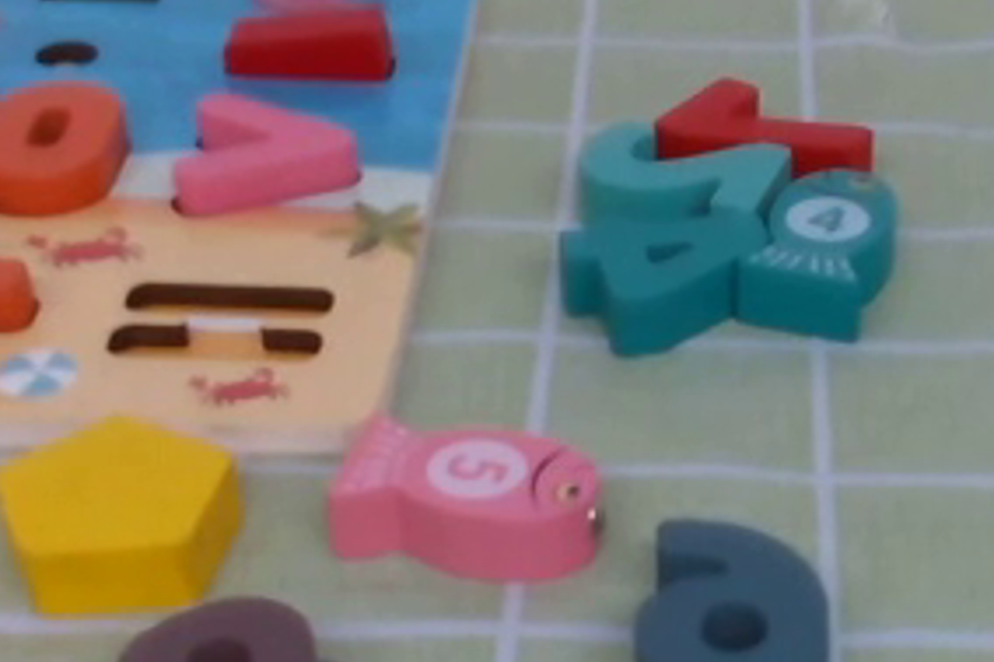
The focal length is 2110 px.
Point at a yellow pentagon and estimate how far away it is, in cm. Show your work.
Position in the image: (117, 509)
Opposite edges: (10, 551), (239, 486)
Size in pixels = √((239 - 10)² + (551 - 486)²) = 238 px
Physical size ≈ 4.2 cm
Depth = focal length × physical size / size in pixels = 2110 × 4.2 / 238 = 37.2 cm
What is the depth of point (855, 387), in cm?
45.0
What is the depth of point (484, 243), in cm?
48.2
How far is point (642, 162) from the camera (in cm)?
49.0
